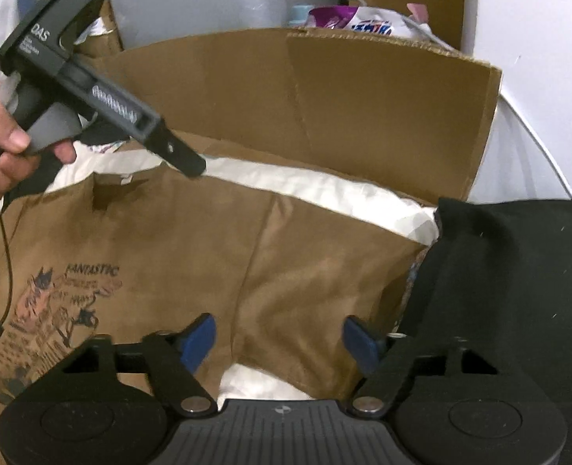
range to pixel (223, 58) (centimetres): 33
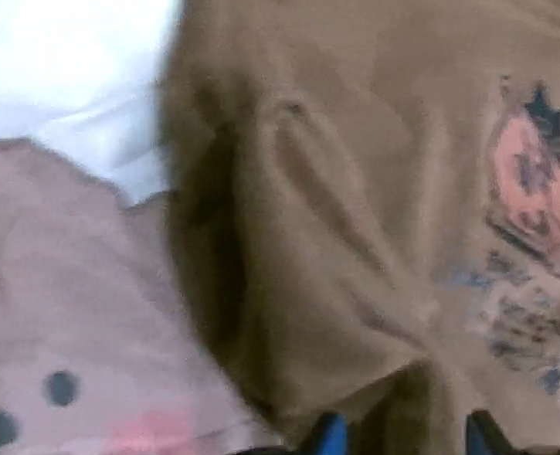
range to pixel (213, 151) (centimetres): 19
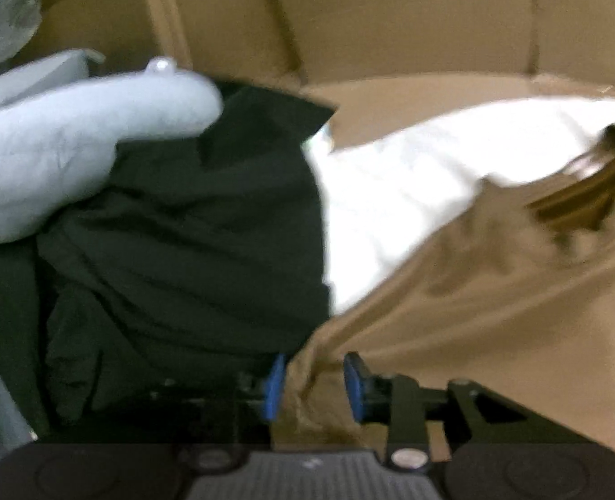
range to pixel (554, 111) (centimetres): 24
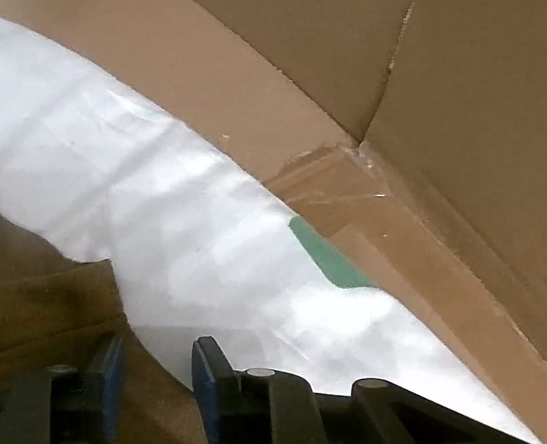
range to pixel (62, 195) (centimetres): 19
